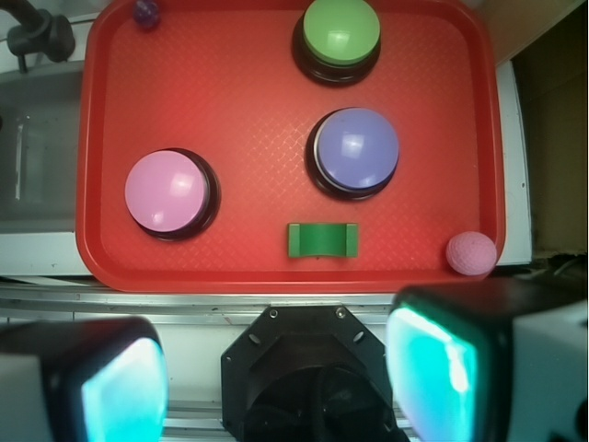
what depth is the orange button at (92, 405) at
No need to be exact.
not found
What's the distance from my viewpoint to the green button at (340, 30)? No need to be exact.
27 centimetres
What distance separates the spot at pixel (391, 64) from the camera? No need to be exact.
30 centimetres
